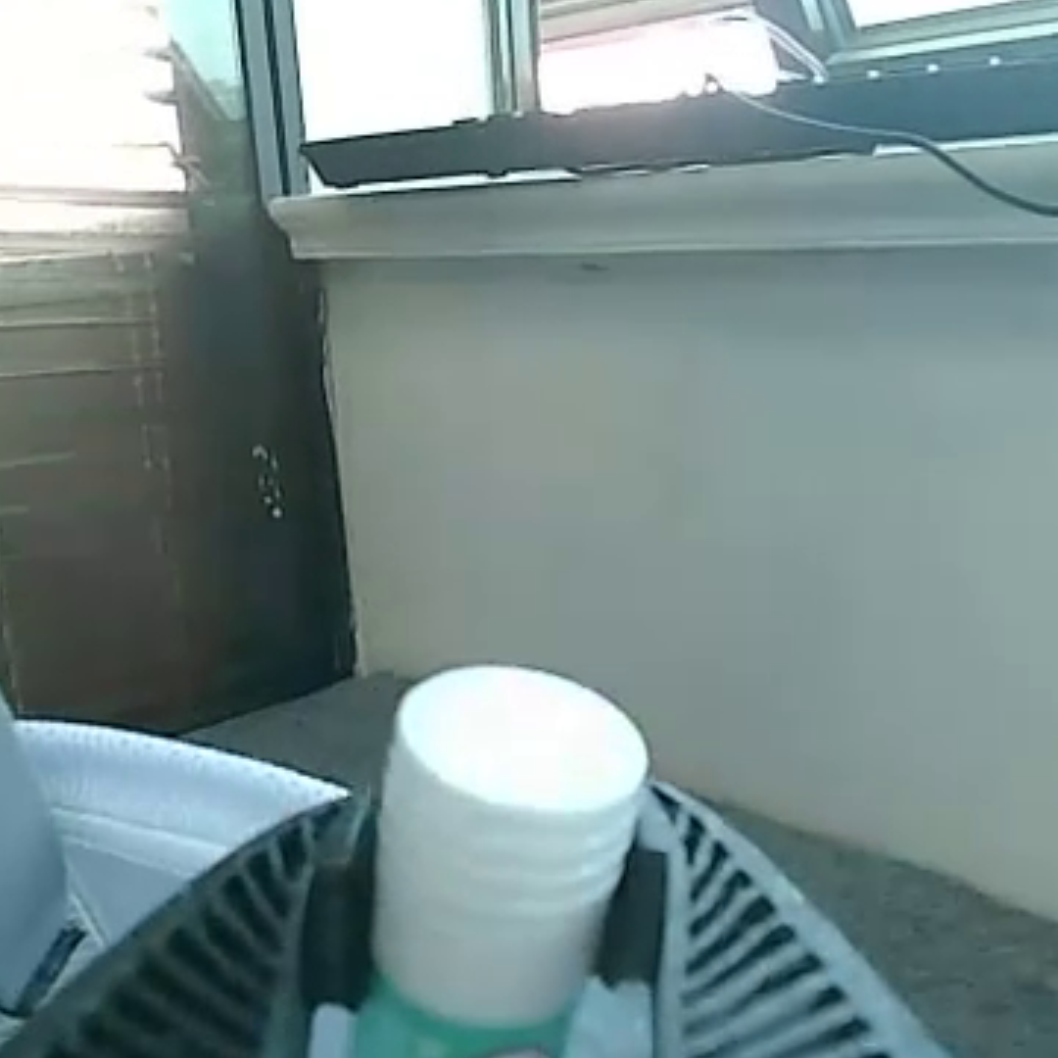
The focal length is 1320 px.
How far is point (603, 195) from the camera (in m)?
0.500
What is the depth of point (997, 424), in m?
0.454
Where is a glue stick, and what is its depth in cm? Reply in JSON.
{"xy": [518, 768], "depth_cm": 11.1}
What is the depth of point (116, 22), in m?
0.618
